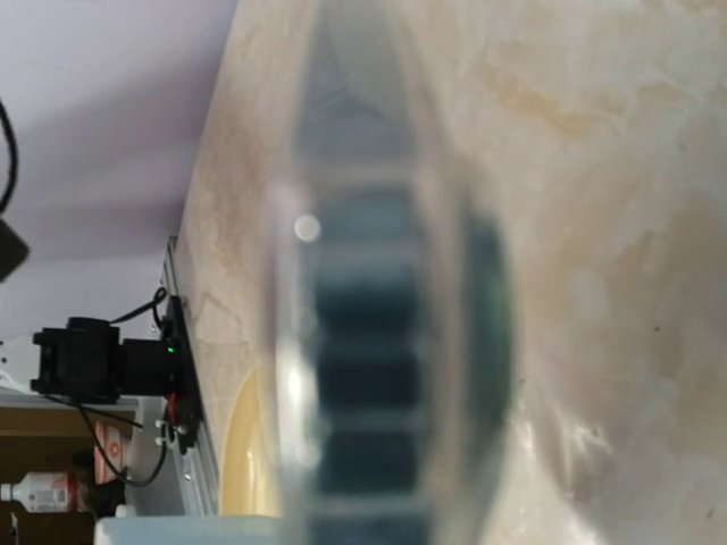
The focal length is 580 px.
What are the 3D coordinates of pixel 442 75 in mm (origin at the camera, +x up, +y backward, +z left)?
(86, -243, -37)

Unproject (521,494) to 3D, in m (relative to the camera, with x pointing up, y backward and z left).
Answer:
(-0.072, -0.178, -0.053)

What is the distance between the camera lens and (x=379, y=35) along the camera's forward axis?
0.971 ft

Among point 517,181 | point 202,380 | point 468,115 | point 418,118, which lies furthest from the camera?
point 202,380

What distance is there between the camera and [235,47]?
0.573 metres

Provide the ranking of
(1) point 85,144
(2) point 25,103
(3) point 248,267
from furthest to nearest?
(1) point 85,144 > (2) point 25,103 > (3) point 248,267

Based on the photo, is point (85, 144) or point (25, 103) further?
point (85, 144)

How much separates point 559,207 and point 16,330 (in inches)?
33.68

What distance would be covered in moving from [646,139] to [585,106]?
27mm

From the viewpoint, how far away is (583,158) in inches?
6.74

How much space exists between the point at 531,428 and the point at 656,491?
0.048 meters

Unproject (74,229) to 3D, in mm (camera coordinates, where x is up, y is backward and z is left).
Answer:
(57, -723, 377)

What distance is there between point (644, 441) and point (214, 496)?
1.391 ft

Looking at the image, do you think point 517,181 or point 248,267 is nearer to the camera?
point 517,181

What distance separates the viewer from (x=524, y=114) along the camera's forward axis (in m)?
0.196

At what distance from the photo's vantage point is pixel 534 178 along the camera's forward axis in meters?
0.189

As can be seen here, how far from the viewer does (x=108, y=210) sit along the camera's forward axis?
725mm

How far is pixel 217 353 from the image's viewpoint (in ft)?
1.666

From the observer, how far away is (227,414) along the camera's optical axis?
18.43 inches

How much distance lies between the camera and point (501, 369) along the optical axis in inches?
7.60

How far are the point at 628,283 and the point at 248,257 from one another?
342 millimetres

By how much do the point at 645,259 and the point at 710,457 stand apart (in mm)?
54
